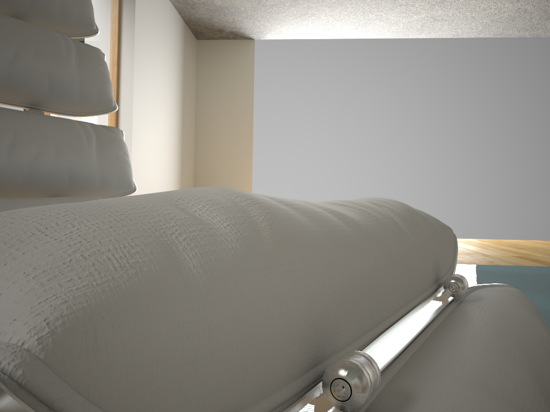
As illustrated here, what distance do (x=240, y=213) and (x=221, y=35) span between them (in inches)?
238

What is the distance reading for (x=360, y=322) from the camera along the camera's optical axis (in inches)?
10.4

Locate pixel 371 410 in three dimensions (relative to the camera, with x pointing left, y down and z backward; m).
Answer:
(-0.04, 0.10, -0.21)

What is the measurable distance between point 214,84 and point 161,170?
1.77m

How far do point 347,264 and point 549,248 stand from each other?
5.11m

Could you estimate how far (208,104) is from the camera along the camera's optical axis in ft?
19.8

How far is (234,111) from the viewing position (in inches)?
236

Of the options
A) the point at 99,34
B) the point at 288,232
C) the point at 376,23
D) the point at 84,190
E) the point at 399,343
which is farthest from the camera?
the point at 376,23

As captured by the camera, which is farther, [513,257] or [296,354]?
[513,257]

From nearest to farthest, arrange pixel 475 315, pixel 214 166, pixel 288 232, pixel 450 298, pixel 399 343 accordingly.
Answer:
pixel 288 232, pixel 475 315, pixel 450 298, pixel 399 343, pixel 214 166

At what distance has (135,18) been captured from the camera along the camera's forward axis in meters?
3.95

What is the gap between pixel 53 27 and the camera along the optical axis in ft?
2.77

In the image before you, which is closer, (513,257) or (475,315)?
(475,315)

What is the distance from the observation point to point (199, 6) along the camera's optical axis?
16.4 ft

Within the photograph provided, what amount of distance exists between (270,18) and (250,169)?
179cm

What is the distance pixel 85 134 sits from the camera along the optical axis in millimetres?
735

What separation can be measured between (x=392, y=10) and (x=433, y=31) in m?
0.87

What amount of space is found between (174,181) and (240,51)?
197 centimetres

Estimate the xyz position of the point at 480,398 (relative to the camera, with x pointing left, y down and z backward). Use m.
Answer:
(-0.10, 0.10, -0.23)

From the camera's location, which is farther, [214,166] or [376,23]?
[214,166]

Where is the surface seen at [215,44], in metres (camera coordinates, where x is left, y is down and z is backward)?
(0.76, -1.86, -6.03)

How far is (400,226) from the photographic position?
401 mm

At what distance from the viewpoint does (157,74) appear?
14.8 ft
